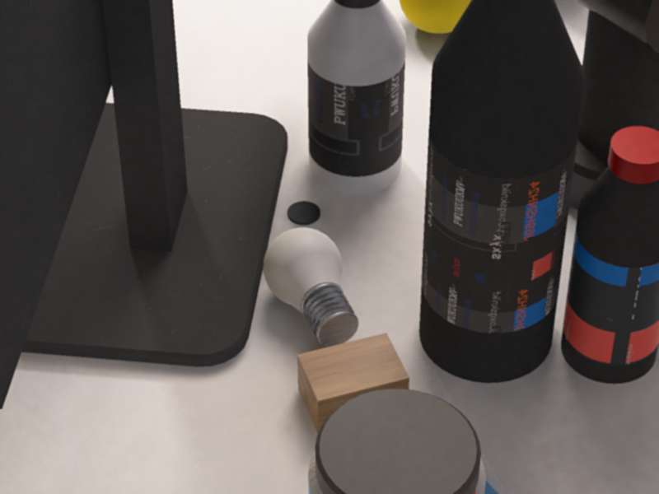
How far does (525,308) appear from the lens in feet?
3.02

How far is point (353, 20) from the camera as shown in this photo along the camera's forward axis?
99.6 cm

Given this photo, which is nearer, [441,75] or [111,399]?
[441,75]

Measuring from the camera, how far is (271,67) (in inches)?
45.92

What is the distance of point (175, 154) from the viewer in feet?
3.30

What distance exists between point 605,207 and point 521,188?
5.3 cm

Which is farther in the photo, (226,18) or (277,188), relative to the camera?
(226,18)

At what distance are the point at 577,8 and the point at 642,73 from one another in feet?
0.75

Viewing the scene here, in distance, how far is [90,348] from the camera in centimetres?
96.3

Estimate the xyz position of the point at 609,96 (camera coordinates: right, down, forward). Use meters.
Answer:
(0.165, -0.088, 1.012)

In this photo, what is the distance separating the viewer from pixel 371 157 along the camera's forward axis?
1.05m

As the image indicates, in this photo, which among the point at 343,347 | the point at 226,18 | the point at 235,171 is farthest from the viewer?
the point at 226,18

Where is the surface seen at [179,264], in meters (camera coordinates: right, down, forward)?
(-0.088, 0.010, 1.010)

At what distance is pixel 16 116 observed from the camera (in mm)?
759

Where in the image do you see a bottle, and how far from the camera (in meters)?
(616,266), 0.894 meters

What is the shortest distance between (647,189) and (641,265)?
43 millimetres

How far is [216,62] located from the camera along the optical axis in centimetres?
117.0

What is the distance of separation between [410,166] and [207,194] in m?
0.13

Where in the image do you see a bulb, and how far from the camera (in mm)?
(311, 282), 962 mm
